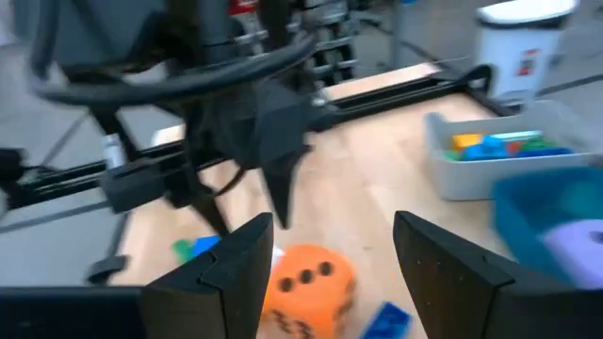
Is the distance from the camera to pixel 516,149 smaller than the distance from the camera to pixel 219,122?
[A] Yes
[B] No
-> [B] No
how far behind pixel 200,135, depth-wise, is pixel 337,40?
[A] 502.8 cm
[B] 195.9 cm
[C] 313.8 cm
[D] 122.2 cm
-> [B] 195.9 cm
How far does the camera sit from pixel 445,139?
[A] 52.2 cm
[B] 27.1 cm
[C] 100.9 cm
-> [A] 52.2 cm
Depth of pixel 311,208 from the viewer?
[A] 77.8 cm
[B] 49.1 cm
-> [B] 49.1 cm
